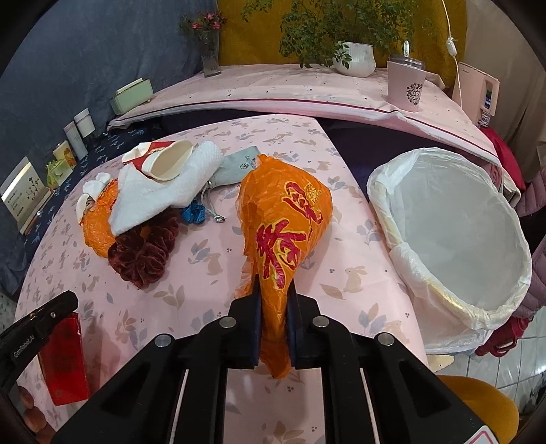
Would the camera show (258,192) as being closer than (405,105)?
Yes

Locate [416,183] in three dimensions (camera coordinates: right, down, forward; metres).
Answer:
(0.219, -0.071, 0.267)

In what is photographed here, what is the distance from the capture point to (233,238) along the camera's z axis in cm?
19.7

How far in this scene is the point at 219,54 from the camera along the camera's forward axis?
0.882 metres

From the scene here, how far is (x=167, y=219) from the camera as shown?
0.187 meters

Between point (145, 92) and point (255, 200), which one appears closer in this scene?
point (255, 200)

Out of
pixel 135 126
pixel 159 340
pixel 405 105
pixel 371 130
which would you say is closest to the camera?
pixel 159 340

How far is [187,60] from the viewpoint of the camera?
0.853m

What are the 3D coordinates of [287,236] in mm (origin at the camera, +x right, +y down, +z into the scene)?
(7, 3, 104)

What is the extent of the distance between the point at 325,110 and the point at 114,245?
406 mm

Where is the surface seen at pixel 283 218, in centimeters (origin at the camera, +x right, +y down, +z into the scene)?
(0.5, -0.6, 10.9)

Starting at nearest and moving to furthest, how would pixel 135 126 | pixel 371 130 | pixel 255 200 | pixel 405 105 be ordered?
pixel 255 200 → pixel 405 105 → pixel 371 130 → pixel 135 126

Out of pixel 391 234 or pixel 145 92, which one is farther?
pixel 145 92

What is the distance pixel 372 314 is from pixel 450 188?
272 millimetres

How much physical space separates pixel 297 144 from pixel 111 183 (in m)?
0.260

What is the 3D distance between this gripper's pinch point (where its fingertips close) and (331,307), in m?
0.048

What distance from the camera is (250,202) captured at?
122mm

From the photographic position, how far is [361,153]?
536 millimetres

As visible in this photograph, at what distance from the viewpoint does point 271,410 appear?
0.102 metres

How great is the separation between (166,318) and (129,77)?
44.72 inches

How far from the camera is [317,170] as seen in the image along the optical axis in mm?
247

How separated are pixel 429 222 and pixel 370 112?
0.762ft

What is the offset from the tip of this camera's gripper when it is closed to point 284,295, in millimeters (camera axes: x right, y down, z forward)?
(3, -7, -38)

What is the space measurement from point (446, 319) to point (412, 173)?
0.210 m

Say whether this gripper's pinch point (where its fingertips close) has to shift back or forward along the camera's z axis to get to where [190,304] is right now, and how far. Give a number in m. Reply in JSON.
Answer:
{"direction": "forward", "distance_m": 0.029}

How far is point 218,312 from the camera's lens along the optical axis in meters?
0.152

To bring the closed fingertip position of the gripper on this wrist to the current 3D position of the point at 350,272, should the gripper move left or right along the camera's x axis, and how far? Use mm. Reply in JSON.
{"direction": "right", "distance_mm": 60}
